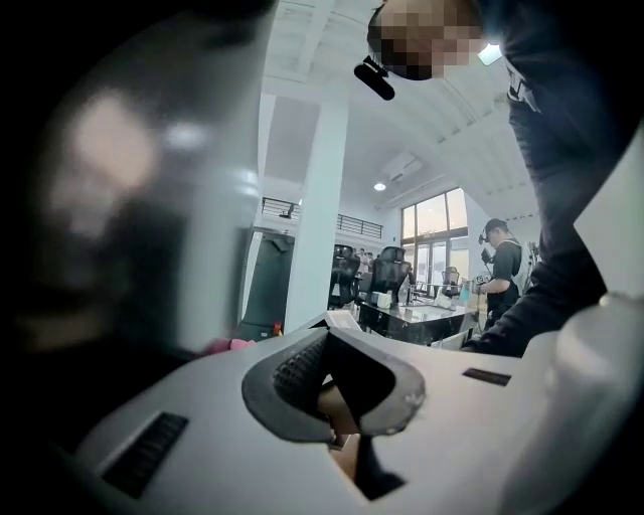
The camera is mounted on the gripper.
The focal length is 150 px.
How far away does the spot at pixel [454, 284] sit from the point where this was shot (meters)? roughly 3.554 metres
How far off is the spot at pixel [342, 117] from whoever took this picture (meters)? roughly 1.001 metres
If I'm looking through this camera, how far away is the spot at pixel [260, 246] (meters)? roughly 1.208 metres
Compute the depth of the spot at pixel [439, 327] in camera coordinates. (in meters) roughly 0.763 metres
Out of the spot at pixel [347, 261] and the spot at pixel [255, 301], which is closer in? the spot at pixel [255, 301]
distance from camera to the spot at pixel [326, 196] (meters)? roughly 0.909 metres
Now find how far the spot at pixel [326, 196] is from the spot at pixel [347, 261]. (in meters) roughly 1.229 metres
